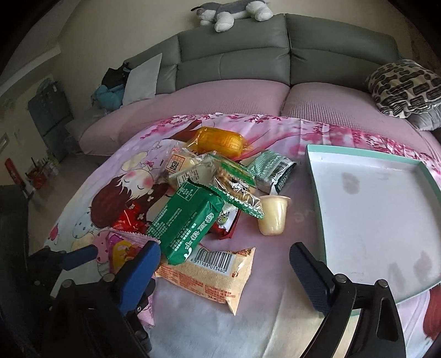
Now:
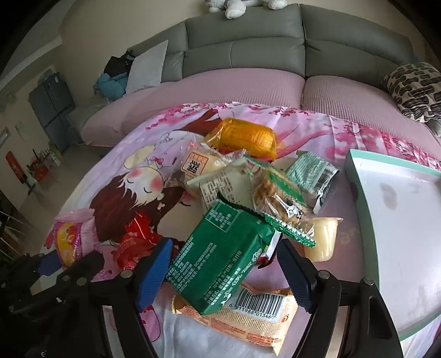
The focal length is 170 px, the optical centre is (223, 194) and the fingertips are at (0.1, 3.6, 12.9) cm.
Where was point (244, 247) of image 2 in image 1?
[199, 210]
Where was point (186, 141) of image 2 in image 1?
[171, 147]
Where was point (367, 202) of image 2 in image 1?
[316, 185]
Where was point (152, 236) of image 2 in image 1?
[137, 222]
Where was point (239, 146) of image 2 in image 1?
[212, 148]
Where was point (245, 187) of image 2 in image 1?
[208, 175]
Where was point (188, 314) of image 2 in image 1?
[164, 275]
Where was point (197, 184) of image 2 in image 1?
[175, 177]
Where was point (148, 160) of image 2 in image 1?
[141, 163]
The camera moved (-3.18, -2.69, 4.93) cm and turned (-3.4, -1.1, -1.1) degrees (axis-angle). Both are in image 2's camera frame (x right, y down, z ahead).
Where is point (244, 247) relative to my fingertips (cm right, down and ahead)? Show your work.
Same point in image 1: (199, 210)
Lens distortion: small
Without the rotation = (199, 210) rotated by (3.4, 1.1, 1.1) degrees = (202, 199)
Shift in y = 199 − 247 = -48 px
Pixels from centre = 199 − 194 = 5 px
Depth = (focal length × move down − pixels from centre × move ahead) / shift = (170 × (-2.69) − 5 × 4.93) / (-48) = (-457.3 − 24.65) / (-48) = -481.95 / (-48) = 10.0 cm
Right of the camera ≈ 1.3 cm
Down from the camera ≈ 3.3 cm
From the fingertips = (right, down, depth) − fingertips = (1.3, 3.3, 10.0) − (0.1, 3.6, 12.9) = (1.2, -0.3, -2.9) cm
Between the fingers? maybe
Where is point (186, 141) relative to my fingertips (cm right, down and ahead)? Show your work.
Same point in image 1: (171, 147)
Lens distortion: small
Without the rotation = (171, 147) rotated by (3.4, 1.1, 1.1) degrees = (175, 135)
Shift in x = 175 − 186 = -11 px
Pixels from centre = 175 − 223 = -48 px
Depth = (focal length × move right − pixels from centre × move ahead) / shift = (170 × (-3.18) − (-48) × 4.93) / (-11) = (-540.6 − (-236.64)) / (-11) = -303.96 / (-11) = 27.6 cm
Right of the camera ≈ -6.4 cm
Down from the camera ≈ -9.1 cm
From the fingertips = (right, down, depth) − fingertips = (-6.4, -9.1, 27.6) − (0.1, 3.6, 12.9) = (-6.5, -12.7, 14.7) cm
Between the fingers? no
